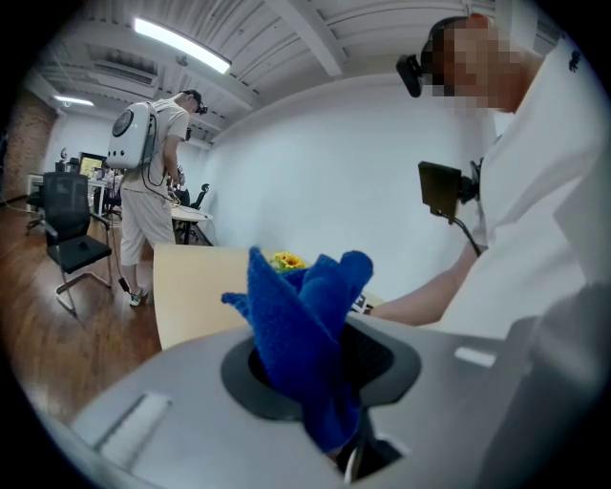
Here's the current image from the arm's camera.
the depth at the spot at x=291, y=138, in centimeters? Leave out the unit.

137

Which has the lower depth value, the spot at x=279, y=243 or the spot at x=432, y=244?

spot at x=432, y=244

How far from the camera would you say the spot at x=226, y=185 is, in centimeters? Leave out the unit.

219

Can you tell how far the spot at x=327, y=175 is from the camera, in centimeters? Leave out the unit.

110

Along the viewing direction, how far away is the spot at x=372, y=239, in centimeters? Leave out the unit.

90

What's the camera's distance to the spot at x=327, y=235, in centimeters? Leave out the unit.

109

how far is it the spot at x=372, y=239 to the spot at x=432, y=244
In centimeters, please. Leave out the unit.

37

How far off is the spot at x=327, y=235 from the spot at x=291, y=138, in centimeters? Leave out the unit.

117

